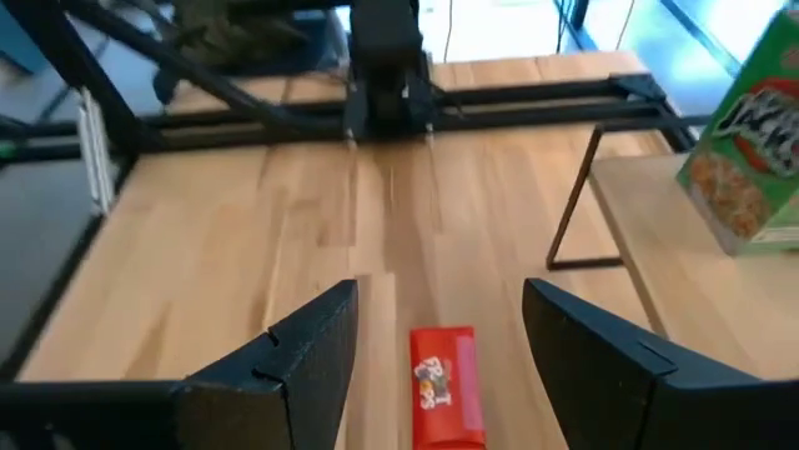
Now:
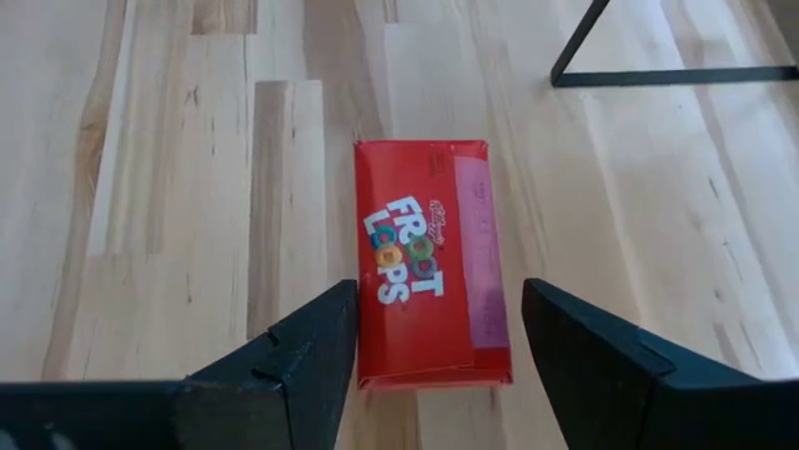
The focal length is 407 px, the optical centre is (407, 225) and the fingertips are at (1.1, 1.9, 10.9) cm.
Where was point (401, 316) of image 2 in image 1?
[431, 415]
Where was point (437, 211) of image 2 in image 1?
[448, 364]
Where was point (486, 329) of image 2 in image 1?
[471, 420]
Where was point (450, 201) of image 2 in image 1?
[454, 360]
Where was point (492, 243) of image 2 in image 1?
[474, 380]
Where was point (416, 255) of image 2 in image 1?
[438, 385]
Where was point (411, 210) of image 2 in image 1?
[435, 363]
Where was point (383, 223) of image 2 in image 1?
[422, 370]
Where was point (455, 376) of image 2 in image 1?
[456, 445]
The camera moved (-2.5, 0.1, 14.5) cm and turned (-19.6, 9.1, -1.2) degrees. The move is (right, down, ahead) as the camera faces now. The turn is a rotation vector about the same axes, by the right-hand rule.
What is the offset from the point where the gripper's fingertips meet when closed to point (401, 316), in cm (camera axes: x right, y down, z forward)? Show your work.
In image 1: (431, 415)
Lens distortion: small
Without the rotation = (431, 415) rotated by (19.6, -9.1, 1.2) degrees = (364, 264)
Parallax in y = 264 − 316 = -52 px
Pixels from centre = 264 − 225 = 39 px
Depth = (focal length × move down − pixels from centre × move ahead) ÷ parallax = (407 × 0.1 − 39 × 14.5) ÷ (-52) = (40.7 − 565.5) ÷ (-52) = -524.8 ÷ (-52) = 10.1 cm
Right of the camera = (x − centre x) × depth ÷ focal length = (401 − 407) × 10.1 ÷ 407 = -0.1 cm
Down from the camera = (y − centre y) × depth ÷ focal length = (316 − 225) × 10.1 ÷ 407 = 2.3 cm
Offset = (right, down, depth) − fingertips = (-0.1, 2.3, 10.1) − (1.1, 1.9, 10.9) = (-1.2, 0.4, -0.8) cm
Would the fingertips close on that exact spot? yes
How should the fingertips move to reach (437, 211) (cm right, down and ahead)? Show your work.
In image 1: (448, 364)
Lens distortion: small
Without the rotation = (448, 364) rotated by (19.6, -9.1, 1.2) degrees = (381, 219)
Parallax in x = 381 − 437 = -56 px
Pixels from centre = 381 − 407 = -26 px
Depth = (focal length × move right − pixels from centre × move ahead) ÷ parallax = (407 × (-2.5) − (-26) × 14.5) ÷ (-56) = (-1017.5 − (-377)) ÷ (-56) = -640.5 ÷ (-56) = 11.4 cm
Right of the camera = (x − centre x) × depth ÷ focal length = (437 − 407) × 11.4 ÷ 407 = 0.8 cm
Down from the camera = (y − centre y) × depth ÷ focal length = (211 − 225) × 11.4 ÷ 407 = -0.4 cm
Offset = (right, down, depth) − fingertips = (0.8, -0.4, 11.4) − (1.1, 1.9, 10.9) = (-0.3, -2.3, 0.5) cm
Would the fingertips close on that exact spot? no
